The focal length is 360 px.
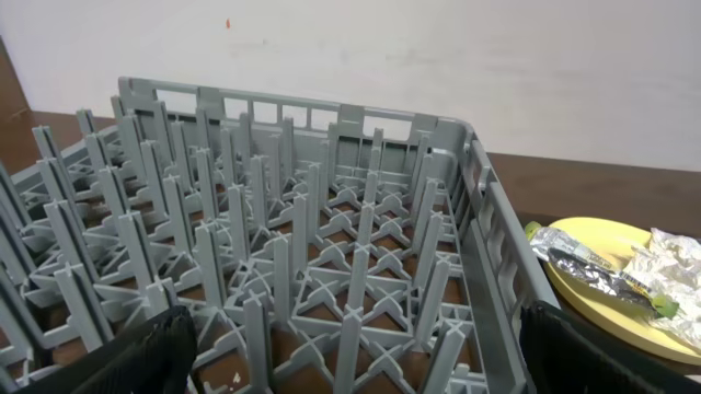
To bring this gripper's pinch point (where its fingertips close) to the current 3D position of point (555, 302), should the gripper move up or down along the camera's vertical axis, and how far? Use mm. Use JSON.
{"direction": "down", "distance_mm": 24}

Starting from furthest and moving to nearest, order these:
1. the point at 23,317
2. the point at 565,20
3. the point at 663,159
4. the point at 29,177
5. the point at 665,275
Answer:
the point at 663,159, the point at 565,20, the point at 29,177, the point at 665,275, the point at 23,317

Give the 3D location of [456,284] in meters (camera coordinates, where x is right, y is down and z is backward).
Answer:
(0.096, 0.080, -0.331)

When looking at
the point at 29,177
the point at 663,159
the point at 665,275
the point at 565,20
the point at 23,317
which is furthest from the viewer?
the point at 663,159

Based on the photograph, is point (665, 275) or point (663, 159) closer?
point (665, 275)

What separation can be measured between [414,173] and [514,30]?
27.8cm

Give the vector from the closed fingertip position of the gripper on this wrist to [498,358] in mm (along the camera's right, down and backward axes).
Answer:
(95, 71, -134)

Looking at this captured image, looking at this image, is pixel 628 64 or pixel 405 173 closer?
pixel 405 173

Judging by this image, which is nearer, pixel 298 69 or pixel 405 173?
pixel 405 173

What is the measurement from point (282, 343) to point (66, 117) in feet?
1.966

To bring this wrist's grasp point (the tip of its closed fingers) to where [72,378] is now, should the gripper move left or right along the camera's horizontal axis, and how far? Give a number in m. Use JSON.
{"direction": "left", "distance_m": 0.046}

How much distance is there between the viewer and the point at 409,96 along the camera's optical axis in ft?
1.890

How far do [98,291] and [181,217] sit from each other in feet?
0.281

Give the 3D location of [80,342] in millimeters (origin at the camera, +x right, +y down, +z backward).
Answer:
(-197, 104, -254)

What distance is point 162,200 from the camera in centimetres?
37.2

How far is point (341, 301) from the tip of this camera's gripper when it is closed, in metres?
0.207

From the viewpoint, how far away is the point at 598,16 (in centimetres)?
51.2

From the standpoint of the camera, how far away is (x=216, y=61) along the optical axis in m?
0.555

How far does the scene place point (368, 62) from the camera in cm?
55.1

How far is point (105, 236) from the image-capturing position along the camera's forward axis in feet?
1.072

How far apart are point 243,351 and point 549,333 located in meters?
0.226

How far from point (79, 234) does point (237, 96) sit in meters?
0.260

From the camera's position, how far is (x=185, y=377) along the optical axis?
0.091m

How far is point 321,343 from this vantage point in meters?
0.251

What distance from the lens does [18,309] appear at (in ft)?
0.742

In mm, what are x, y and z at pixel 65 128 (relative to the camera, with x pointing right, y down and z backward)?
(-462, -111, -564)

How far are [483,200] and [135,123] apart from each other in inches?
16.60
